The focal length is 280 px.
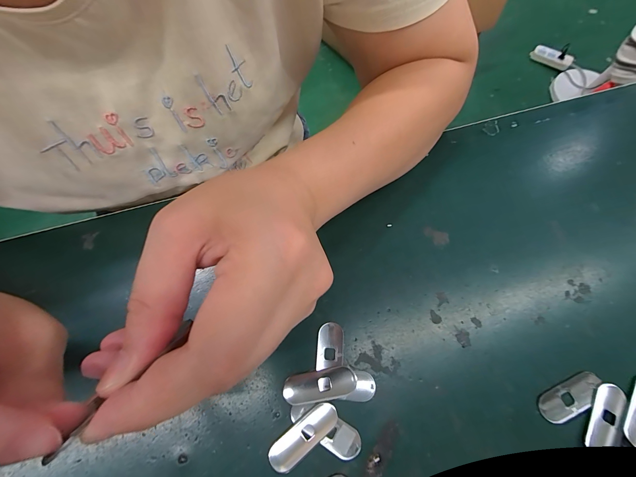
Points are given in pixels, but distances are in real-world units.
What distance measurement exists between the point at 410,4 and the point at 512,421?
289 millimetres

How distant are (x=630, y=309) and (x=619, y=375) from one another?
0.171ft

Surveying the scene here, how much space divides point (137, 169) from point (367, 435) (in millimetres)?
265

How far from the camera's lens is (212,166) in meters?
0.246

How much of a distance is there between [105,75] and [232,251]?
179mm

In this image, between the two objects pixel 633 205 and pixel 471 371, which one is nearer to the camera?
pixel 471 371

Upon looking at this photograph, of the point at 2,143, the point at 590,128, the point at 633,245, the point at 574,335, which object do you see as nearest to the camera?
the point at 2,143

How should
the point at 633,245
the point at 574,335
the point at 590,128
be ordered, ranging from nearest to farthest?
the point at 574,335 → the point at 633,245 → the point at 590,128

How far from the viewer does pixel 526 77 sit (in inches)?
49.11

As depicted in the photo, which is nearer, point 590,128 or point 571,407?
point 571,407

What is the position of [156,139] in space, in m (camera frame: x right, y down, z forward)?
(-0.124, -0.076, 0.213)

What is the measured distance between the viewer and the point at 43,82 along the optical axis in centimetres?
16.7

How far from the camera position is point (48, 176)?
199 mm

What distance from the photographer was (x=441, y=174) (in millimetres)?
265

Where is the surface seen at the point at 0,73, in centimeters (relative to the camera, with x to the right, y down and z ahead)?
(-17.8, -9.2, 15.5)

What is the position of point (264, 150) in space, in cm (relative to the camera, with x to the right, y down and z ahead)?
(-5.6, -9.3, 29.3)

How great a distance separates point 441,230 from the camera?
24.3 cm

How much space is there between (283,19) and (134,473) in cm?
31.8

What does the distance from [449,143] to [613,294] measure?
0.181 metres

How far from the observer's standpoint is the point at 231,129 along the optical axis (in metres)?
0.218

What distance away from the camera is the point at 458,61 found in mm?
222

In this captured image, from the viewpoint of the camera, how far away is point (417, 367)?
20.3 cm

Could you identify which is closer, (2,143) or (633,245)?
(2,143)
